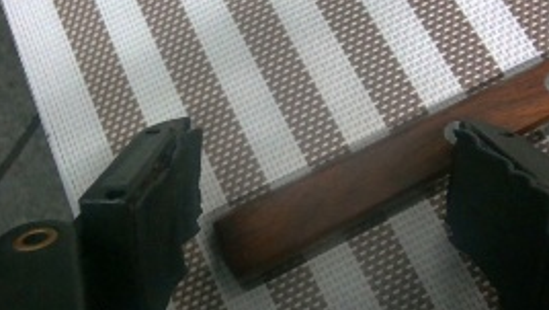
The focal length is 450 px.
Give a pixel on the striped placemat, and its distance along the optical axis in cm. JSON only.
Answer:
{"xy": [341, 15], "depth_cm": 12.2}

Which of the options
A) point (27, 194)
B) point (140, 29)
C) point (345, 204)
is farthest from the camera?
point (27, 194)

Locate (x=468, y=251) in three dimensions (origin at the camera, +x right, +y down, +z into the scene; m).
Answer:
(0.037, 0.018, 0.085)

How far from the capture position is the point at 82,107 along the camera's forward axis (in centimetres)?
12.4

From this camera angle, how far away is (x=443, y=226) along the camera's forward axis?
0.359 ft

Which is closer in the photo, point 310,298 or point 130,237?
point 130,237

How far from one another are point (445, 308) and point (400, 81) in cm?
5.8

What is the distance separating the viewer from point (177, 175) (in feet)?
0.277

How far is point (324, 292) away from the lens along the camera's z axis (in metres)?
0.109

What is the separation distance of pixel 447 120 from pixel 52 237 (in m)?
0.086

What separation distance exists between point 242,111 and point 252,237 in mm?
34

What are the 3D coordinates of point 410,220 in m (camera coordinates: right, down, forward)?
(0.034, 0.016, 0.110)

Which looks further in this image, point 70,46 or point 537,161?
point 70,46

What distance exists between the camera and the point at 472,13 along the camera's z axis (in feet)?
0.390

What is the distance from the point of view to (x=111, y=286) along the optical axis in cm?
7.0

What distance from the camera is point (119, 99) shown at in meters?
0.124

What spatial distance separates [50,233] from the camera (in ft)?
0.224

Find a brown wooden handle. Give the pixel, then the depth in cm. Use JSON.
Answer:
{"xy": [379, 173], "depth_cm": 10.5}

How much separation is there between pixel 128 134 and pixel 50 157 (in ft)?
2.463
